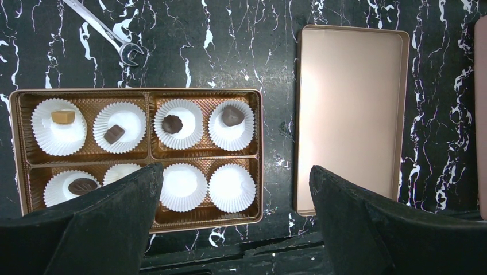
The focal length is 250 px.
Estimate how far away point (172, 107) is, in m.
0.36
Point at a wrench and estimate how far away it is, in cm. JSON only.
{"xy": [124, 47], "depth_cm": 36.3}
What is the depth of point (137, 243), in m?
0.11
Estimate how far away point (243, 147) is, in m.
0.38
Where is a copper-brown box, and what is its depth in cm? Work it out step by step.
Position in the image: (39, 165)
Opposite edges: (15, 160), (262, 160)
Size in pixels = 262 − 15 = 247 px
Real size ≈ 32.1 cm
Distance = focal length × real size ÷ size in pixels = 250 × 32.1 ÷ 247 = 32.5 cm
